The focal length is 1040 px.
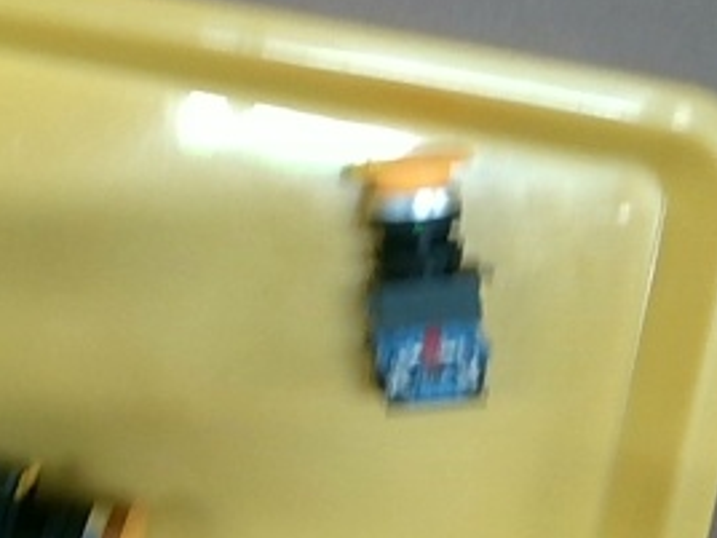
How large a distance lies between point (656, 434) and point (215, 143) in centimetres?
17.5

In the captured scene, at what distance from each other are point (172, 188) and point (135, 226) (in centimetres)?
1.8

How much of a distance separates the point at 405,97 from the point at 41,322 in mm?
142

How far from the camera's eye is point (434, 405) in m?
0.36

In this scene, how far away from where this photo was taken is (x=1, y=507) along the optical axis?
1.050ft

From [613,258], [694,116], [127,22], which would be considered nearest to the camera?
[127,22]

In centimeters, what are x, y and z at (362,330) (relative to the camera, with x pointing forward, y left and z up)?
(35.6, 0.0, -2.1)

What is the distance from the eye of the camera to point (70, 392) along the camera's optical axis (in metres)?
0.35

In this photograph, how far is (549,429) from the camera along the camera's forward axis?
0.37 meters

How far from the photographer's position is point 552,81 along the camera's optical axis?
1.086 ft

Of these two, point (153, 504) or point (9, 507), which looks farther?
point (153, 504)

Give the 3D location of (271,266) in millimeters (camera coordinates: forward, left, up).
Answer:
(350, 30, 1)

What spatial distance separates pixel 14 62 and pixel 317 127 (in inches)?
4.07

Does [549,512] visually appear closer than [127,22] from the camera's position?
No

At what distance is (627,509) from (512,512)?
3.8cm

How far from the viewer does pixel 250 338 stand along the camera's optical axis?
0.35 meters

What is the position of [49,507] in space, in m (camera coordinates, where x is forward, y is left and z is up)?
(0.332, 0.102, -0.079)

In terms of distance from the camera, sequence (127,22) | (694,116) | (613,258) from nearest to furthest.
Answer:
(127,22)
(694,116)
(613,258)

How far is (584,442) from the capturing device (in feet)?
1.21

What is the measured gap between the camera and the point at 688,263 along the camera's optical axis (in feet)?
1.16

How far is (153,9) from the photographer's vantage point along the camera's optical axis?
315mm

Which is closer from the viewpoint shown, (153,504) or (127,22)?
(127,22)

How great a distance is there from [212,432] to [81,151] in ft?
0.35
